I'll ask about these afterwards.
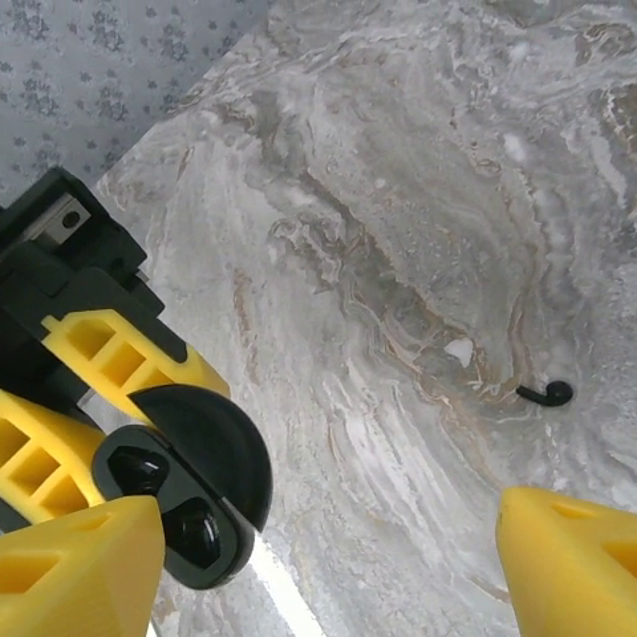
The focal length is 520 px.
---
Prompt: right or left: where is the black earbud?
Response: Right.

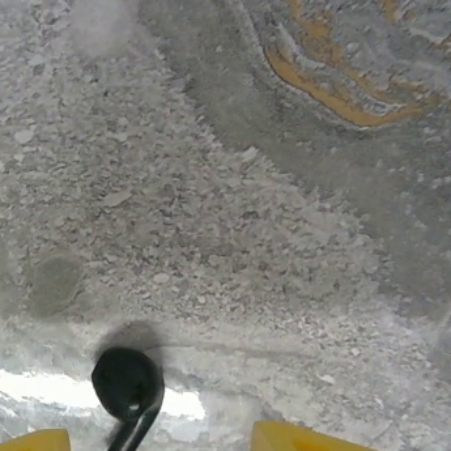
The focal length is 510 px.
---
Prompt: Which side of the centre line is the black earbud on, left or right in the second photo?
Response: Left.

